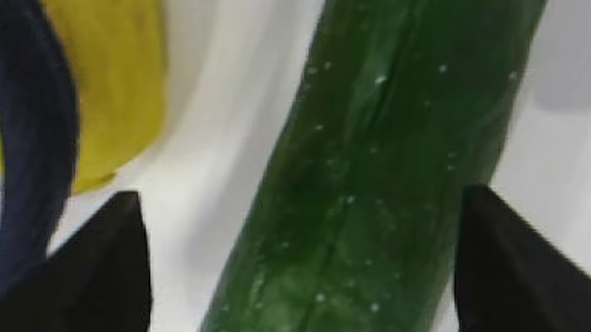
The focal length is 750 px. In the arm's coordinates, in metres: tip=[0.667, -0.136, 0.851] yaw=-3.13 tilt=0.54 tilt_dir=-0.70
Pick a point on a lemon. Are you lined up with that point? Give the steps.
Lemon: pixel (94, 3)
Spot straight below the gripper: (405, 166)
Gap right in the image ≈ -0.073 m
Gap up in the image ≈ 0.039 m
Image right, in the arm's axes = (cos(yaw), sin(yaw)) = (cos(-3.13), sin(-3.13)) = (-1.000, -0.012)
Image up, in the arm's axes = (-sin(yaw), cos(yaw)) = (0.012, -1.000)
Move = gap right × image right + gap up × image up = -0.073 × (-1.000, -0.012) + 0.039 × (0.012, -1.000) = (0.073, -0.038) m
Goal = tip + move = (0.667, -0.136) + (0.073, -0.038) = (0.740, -0.174) m
Length of the move = √(0.073² + (-0.038)²) = 0.082 m
Lined up (within 0.02 m)? 0.082 ≥ 0.02, so no
